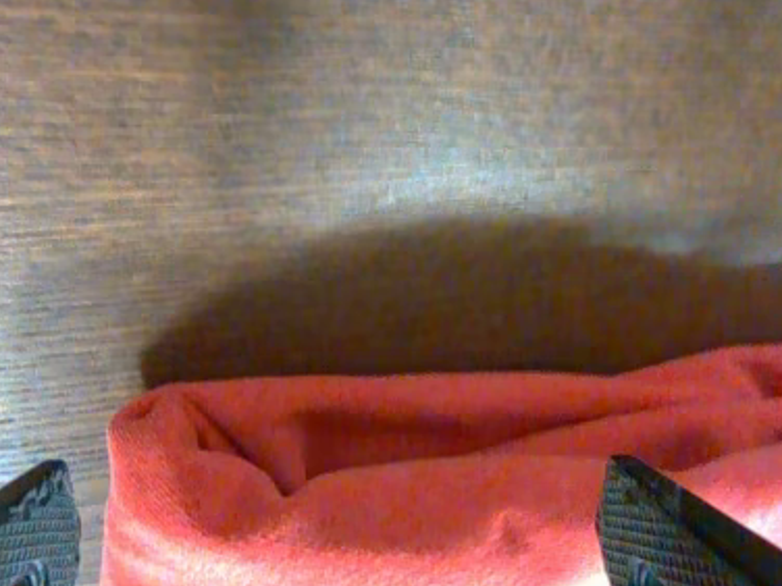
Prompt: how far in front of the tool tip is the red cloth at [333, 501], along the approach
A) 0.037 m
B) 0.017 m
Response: B

